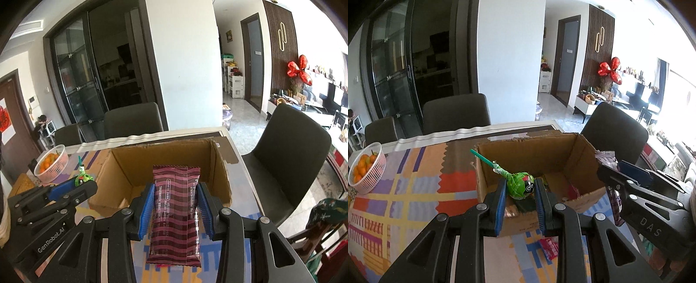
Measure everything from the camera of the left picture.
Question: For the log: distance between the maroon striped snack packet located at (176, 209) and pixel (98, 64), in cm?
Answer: 411.4 cm

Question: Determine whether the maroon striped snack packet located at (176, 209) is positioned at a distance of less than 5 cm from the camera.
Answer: No

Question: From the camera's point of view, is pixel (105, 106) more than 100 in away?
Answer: No

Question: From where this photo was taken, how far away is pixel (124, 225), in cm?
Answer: 6.2 cm

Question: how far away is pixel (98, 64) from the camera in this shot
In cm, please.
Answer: 268.3 cm

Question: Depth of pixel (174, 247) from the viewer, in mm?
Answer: 81 mm

